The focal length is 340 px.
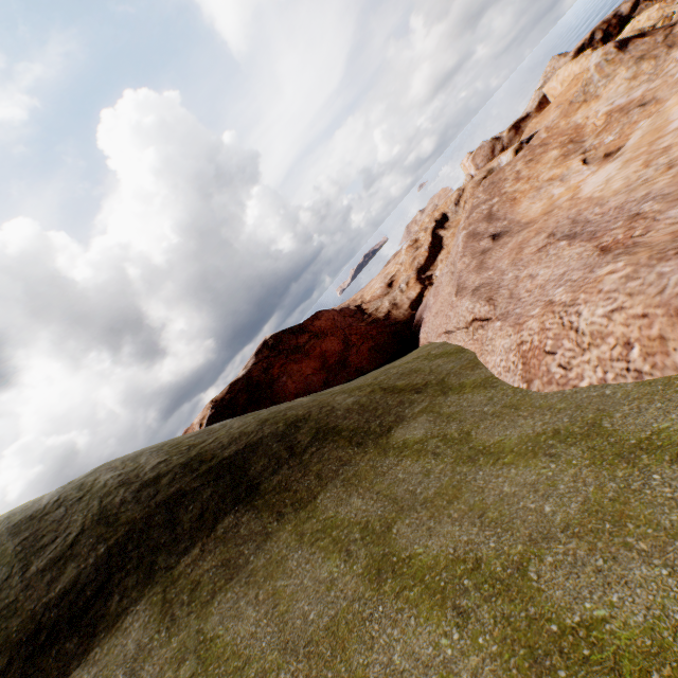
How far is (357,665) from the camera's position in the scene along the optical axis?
468 cm

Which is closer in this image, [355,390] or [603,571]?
[603,571]

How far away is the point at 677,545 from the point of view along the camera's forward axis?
139 inches

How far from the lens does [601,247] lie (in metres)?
9.57

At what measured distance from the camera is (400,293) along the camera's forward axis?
3809cm

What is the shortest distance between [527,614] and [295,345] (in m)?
25.8

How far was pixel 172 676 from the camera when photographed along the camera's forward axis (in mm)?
6469

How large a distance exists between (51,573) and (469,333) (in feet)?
54.7

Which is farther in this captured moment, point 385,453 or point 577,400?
point 385,453

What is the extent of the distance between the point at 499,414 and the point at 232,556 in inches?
304

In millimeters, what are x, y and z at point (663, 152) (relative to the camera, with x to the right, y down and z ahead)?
(10730, -6179, 11203)

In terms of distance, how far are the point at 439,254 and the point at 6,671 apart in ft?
134

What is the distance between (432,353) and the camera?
651 inches

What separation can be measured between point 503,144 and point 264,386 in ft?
202

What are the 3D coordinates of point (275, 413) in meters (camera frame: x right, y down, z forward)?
(-2.92, 3.46, 15.70)

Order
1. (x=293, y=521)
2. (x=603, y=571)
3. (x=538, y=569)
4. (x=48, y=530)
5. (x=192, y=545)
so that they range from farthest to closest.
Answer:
(x=48, y=530) → (x=192, y=545) → (x=293, y=521) → (x=538, y=569) → (x=603, y=571)

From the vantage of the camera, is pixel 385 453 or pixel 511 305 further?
pixel 511 305

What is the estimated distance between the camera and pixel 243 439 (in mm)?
13594

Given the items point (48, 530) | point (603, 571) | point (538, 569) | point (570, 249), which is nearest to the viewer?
point (603, 571)

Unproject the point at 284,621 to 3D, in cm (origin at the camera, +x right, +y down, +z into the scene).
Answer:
(-101, 521, 625)

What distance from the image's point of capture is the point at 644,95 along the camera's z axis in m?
19.5

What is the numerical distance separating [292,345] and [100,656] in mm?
22017

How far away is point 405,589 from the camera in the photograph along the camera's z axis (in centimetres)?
538
